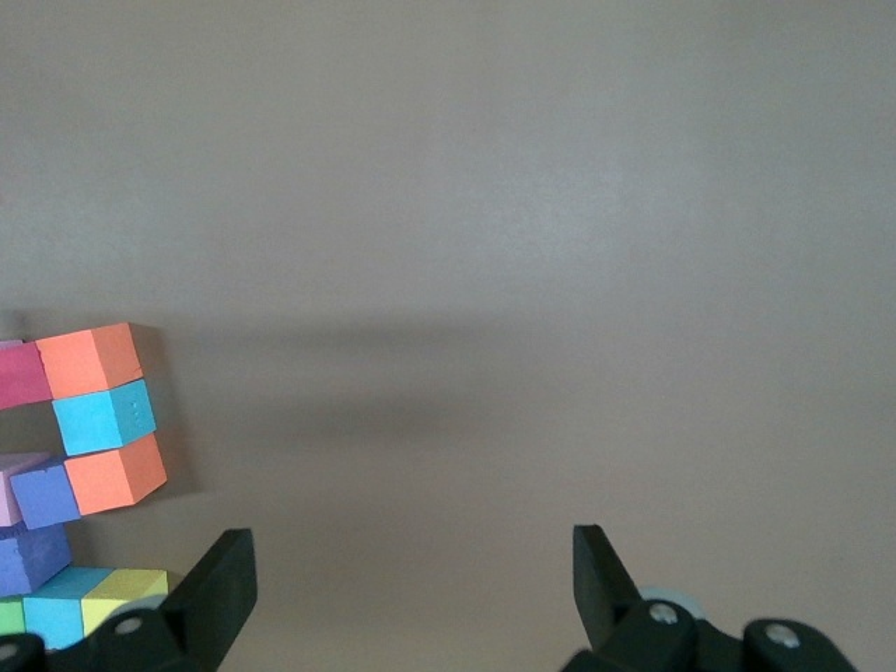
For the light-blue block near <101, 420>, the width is 2.3 inches.
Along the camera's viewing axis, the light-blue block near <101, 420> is 21.0 inches out.
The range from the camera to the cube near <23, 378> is 20.9 inches.
